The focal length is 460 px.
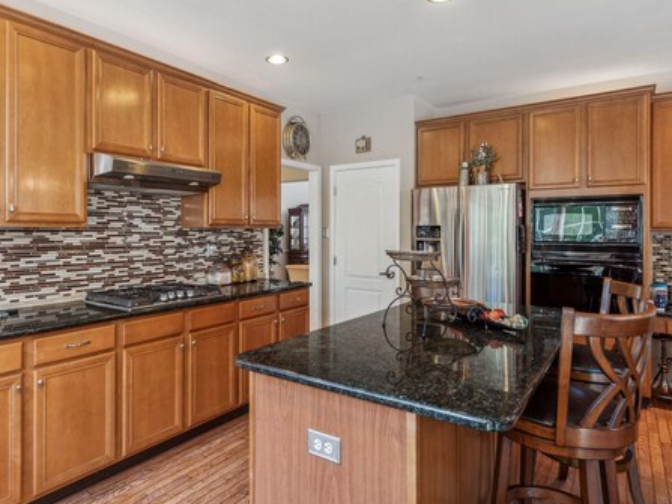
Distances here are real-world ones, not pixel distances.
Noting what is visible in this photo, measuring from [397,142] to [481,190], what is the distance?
1.00m

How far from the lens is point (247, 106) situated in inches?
140

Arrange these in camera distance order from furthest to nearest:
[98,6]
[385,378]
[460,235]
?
[460,235]
[98,6]
[385,378]

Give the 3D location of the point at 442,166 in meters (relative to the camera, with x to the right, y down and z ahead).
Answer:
(0.99, -0.82, 4.46)

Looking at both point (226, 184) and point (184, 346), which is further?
point (226, 184)

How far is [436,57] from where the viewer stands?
353cm

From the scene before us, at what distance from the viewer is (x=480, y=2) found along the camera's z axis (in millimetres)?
2669

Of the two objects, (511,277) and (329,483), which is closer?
(329,483)

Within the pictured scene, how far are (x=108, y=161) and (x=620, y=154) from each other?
3.72 m

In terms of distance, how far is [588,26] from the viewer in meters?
3.07

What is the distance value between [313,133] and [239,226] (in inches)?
72.7

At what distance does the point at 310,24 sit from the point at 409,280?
1.82 m

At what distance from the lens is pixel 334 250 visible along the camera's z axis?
4951 millimetres

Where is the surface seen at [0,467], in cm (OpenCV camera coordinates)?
(-150, 96, 193)

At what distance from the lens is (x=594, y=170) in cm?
387

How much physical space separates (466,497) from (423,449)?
536 mm

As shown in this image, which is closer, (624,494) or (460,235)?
(624,494)

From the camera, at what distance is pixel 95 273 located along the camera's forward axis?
2834 mm

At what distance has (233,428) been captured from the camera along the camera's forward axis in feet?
10.4

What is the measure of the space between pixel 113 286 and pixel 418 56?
2.78 meters

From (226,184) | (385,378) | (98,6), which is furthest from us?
(226,184)

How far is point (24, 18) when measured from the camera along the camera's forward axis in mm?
2096

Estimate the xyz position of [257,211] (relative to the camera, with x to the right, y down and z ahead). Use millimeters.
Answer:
(-658, -339, 3717)
